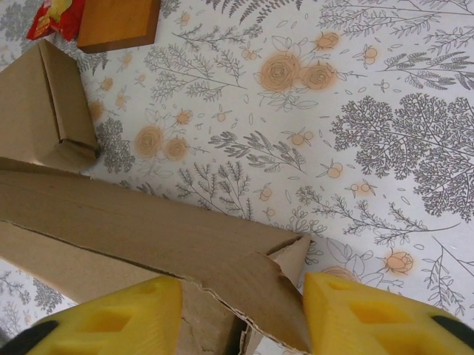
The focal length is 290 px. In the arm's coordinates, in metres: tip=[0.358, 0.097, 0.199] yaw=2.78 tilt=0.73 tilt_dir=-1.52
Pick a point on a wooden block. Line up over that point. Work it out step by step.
Wooden block: at (119, 22)
Where the gripper would land: (243, 287)
Error right in the image: about -0.221 m
Error up in the image: about 0.299 m
Image right, in the arm's axes = (cos(yaw), sin(yaw)) = (cos(2.78), sin(2.78)) = (-0.935, 0.354)
Image up, in the arm's axes = (-sin(yaw), cos(yaw)) = (-0.354, -0.935)
Move = error right * image right + error up * image up = -0.221 * (-0.935, 0.354) + 0.299 * (-0.354, -0.935) = (0.101, -0.358) m
Goal = tip + move = (0.358, 0.097) + (0.101, -0.358) = (0.459, -0.261) m
Length of the move = sqrt(0.101^2 + (-0.358)^2) = 0.372 m
Lined up before the move (within 0.02 m)? 0.372 >= 0.02, so no
